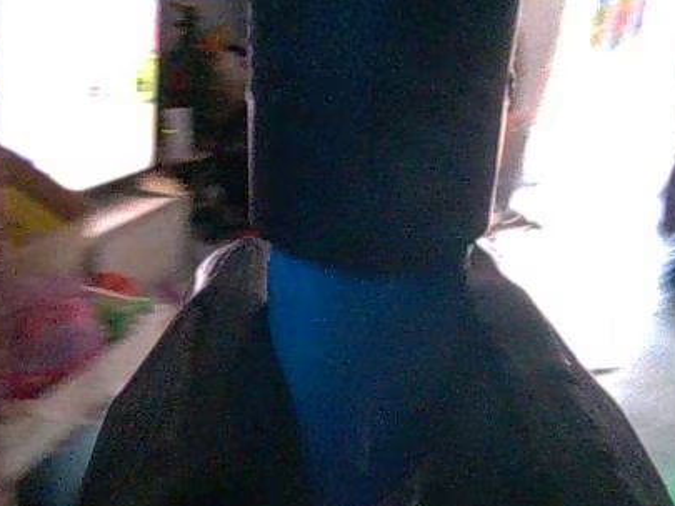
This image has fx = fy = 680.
From this vantage point, how far off is the surface at <349, 501>? -> about 73 mm
Pick the nearer of the surface at <34, 435> and the surface at <257, 420>. -> the surface at <257, 420>
camera to the surface at <507, 368> distance pls -> about 66 mm
Please estimate how far the surface at <349, 501> lies from the surface at <507, 368>. -> about 22 mm
what depth is the surface at <437, 168> at -> about 61 mm
distance camera the surface at <227, 340> -> about 67 mm
Report the depth value at the surface at <550, 342>. -> about 71 mm
